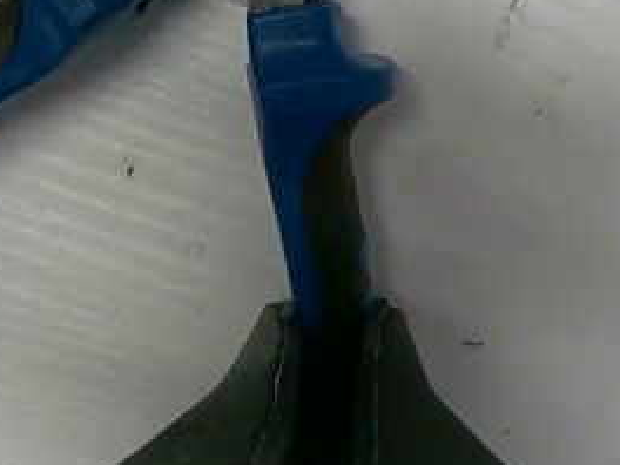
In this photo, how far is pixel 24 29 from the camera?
4.69 inches

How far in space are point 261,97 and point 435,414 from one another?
0.155ft

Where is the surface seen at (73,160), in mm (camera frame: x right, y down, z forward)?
(-37, -11, 146)

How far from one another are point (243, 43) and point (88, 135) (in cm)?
2.8

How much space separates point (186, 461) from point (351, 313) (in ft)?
0.173

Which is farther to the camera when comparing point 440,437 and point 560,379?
point 560,379

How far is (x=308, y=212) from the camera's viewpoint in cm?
12.7

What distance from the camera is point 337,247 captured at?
0.429 feet

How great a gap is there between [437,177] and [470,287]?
0.019 meters

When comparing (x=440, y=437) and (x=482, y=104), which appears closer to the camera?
(x=440, y=437)

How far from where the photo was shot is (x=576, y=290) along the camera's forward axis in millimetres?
146

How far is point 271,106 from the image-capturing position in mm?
120

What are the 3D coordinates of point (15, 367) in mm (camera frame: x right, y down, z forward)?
(-48, 22, 156)

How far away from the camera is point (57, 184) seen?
0.147 meters

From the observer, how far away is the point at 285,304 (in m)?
0.147

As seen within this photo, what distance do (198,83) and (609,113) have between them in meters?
0.063

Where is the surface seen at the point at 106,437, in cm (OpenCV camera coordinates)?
(-3.4, 3.5, 15.8)

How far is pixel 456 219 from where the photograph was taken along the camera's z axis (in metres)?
0.145

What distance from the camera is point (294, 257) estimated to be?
0.426ft
